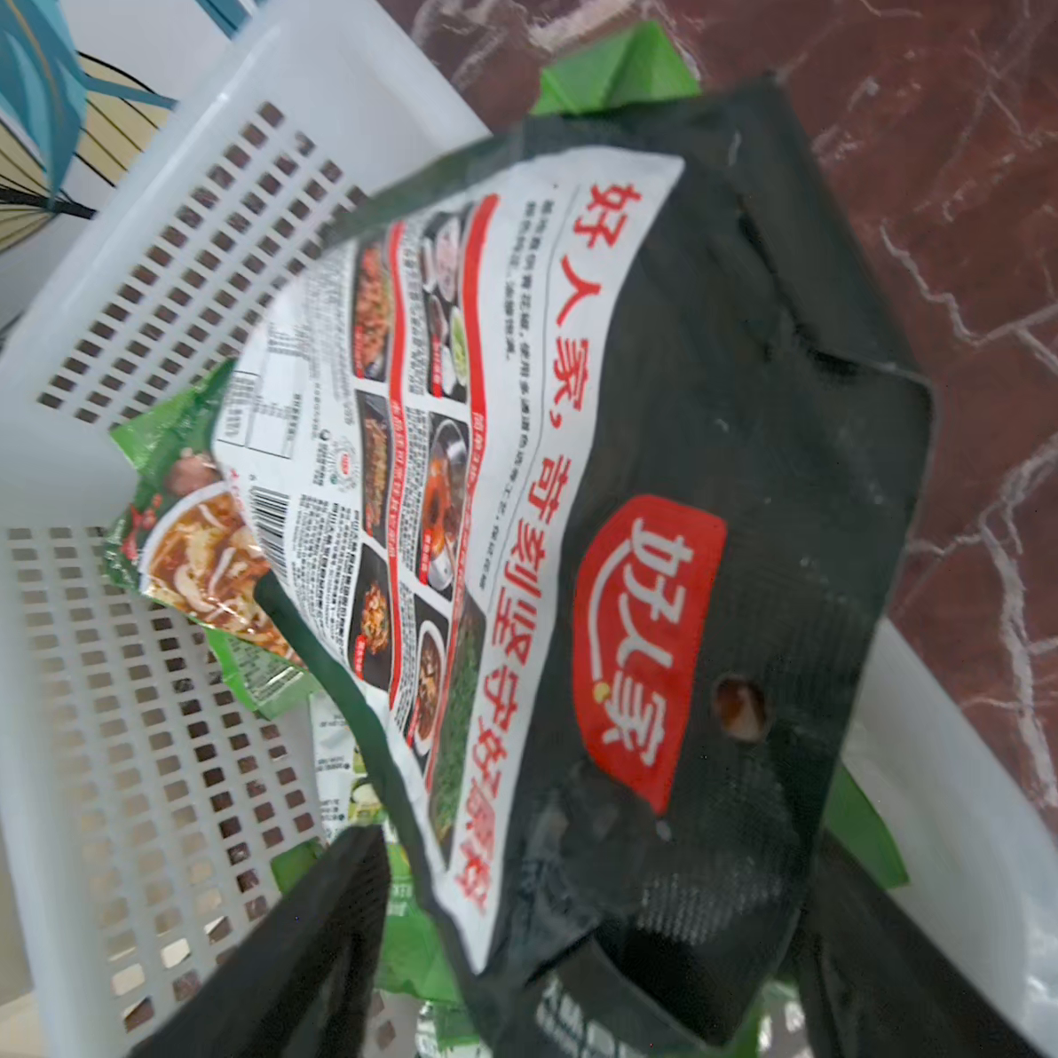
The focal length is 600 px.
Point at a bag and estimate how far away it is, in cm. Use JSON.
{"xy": [572, 438], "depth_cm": 10.7}
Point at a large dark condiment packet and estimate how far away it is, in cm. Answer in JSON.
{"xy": [749, 231], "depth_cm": 8.8}
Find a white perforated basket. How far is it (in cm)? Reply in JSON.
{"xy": [152, 789], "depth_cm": 23.6}
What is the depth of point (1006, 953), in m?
0.100
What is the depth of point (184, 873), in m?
0.226
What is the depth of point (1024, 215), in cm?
20.8
